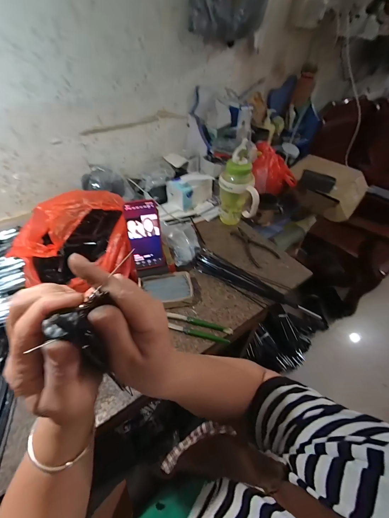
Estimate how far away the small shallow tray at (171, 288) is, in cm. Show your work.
Edges: (141, 287), (193, 287)
True size across the view ≈ 13.2 cm
Size in the image = 193 − 141 = 52 px
Focal length ≈ 230 px
Distance from the camera = focal length × true size / size in the image = 230 × 13.2 / 52 = 58.4 cm
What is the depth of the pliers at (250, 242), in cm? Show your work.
Edges: (233, 229), (279, 259)
True size across the view ≈ 17.6 cm
Size in the image = √((279 − 233)² + (259 − 229)²) = 55 px
Distance from the camera = focal length × true size / size in the image = 230 × 17.6 / 55 = 73.6 cm
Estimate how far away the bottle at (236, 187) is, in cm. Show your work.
Edges: (244, 138), (247, 218)
True size across the view ≈ 24.9 cm
Size in the image = √((247 − 244)² + (218 − 138)²) = 80 px
Distance from the camera = focal length × true size / size in the image = 230 × 24.9 / 80 = 71.6 cm
